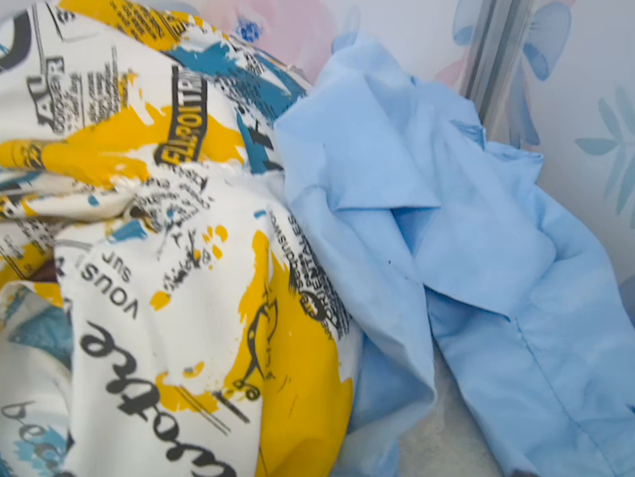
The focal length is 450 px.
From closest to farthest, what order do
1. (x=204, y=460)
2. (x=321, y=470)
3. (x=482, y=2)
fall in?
1. (x=204, y=460)
2. (x=321, y=470)
3. (x=482, y=2)

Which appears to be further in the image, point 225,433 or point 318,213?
point 318,213

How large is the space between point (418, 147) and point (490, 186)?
86 mm

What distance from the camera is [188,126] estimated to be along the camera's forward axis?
0.227 meters

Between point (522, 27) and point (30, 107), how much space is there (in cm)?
43.4

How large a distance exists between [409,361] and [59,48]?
24.8cm

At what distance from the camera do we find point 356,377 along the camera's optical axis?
0.653 feet

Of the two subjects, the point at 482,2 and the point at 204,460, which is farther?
the point at 482,2

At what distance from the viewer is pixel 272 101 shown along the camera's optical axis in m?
0.285

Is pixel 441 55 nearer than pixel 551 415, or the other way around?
pixel 551 415

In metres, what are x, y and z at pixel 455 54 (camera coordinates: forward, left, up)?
(0.491, -0.148, 0.187)

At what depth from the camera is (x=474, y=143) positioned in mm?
366

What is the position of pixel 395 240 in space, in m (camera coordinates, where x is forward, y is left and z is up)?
(0.224, -0.038, -0.001)

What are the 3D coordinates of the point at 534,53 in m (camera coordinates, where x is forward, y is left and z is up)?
(0.435, -0.205, 0.165)

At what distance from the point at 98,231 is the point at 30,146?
7.3 centimetres

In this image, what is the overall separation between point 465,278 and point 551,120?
23.0cm

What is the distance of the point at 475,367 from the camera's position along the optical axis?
0.258 meters

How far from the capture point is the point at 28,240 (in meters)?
0.203

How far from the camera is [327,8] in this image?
0.439 m

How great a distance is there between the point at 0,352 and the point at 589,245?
1.257 ft

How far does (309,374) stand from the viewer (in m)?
0.177

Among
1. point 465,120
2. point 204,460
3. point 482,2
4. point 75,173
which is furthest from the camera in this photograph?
point 482,2

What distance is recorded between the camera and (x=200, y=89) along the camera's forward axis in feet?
0.799
